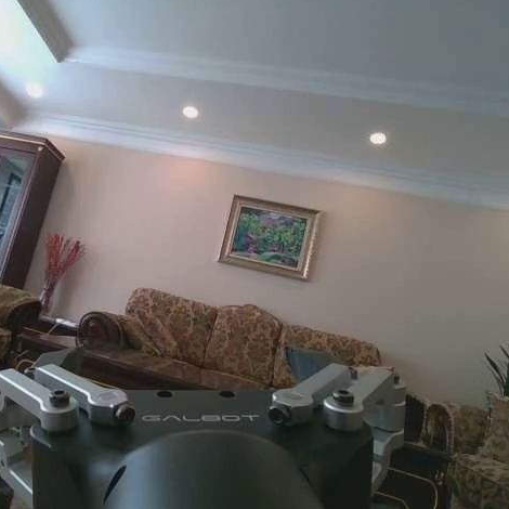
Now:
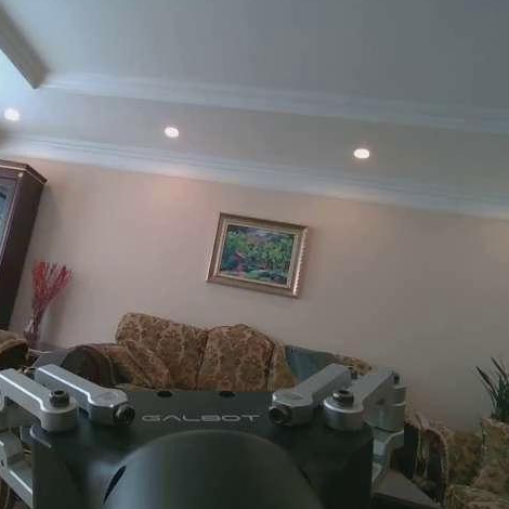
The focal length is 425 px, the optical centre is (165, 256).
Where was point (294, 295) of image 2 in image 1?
[304, 277]
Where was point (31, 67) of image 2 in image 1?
[57, 40]
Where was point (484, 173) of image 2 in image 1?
[500, 163]
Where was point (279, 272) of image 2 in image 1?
[291, 255]
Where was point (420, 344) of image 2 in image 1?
[429, 331]
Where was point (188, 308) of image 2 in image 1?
[199, 286]
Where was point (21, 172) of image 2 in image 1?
[40, 146]
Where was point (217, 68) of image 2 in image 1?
[239, 45]
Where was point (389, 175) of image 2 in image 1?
[404, 164]
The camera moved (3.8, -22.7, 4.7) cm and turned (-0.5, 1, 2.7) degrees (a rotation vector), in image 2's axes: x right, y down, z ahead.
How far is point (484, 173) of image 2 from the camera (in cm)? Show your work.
Same point in image 1: (500, 163)
Lens distortion: too large to triangulate
Depth ≈ 317.5 cm
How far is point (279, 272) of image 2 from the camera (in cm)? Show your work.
Same point in image 1: (291, 255)
Lens distortion: small
Corrected for the turn = (291, 255) rotated by (0.5, -1, -2.7) degrees = (283, 246)
Parallax in y = 246 − 272 = -26 px
Pixels from centre = 246 − 256 = -10 px
Depth = (focal length × move down − pixels from centre × move ahead) ÷ parallax = (425 × (-22.7) − (-10) × 4.7) ÷ (-26) = (-9647.5 − (-47)) ÷ (-26) = -9600.5 ÷ (-26) = 369.2 cm
